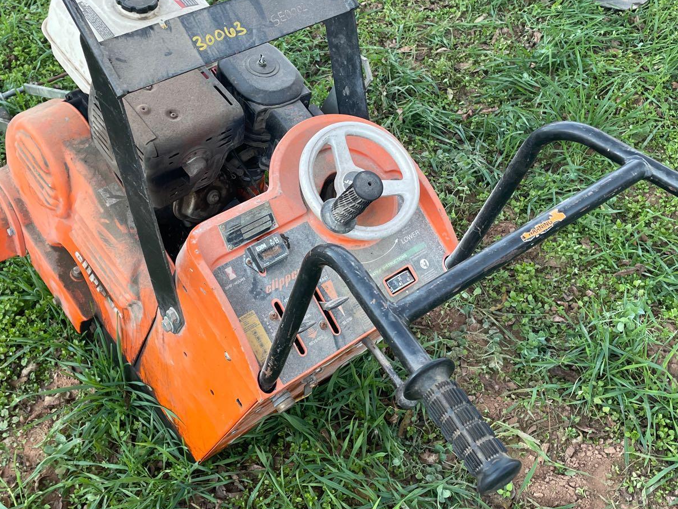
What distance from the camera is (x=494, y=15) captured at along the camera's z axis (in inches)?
170

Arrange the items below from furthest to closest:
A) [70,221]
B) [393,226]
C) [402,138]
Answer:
[402,138]
[70,221]
[393,226]

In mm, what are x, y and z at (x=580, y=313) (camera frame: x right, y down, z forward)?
(963, 234, 2996)

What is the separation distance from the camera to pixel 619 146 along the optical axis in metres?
1.79

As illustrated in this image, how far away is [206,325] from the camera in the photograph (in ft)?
6.75

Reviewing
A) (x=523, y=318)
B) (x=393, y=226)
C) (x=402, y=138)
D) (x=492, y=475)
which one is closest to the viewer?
(x=492, y=475)

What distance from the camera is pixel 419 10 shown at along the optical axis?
4.43 m

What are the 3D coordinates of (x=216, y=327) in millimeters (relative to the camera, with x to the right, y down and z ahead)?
(-336, 197, 2017)

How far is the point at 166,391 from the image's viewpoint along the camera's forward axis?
2423mm

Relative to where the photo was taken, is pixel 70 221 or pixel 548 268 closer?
pixel 70 221

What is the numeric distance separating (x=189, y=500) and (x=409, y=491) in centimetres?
74

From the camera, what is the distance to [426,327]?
298 cm

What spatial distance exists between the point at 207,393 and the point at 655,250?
2073 millimetres

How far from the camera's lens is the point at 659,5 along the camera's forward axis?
4210mm

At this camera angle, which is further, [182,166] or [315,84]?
[315,84]

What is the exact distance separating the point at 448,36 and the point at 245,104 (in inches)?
86.6

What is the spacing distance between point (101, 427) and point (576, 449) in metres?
1.68

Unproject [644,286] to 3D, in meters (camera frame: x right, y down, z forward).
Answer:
(1.26, 0.13, 3.09)

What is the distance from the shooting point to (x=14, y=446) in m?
2.66

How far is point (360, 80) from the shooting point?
226 centimetres

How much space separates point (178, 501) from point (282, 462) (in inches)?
14.7

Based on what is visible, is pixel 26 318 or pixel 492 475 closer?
pixel 492 475

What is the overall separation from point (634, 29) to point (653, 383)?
229 cm
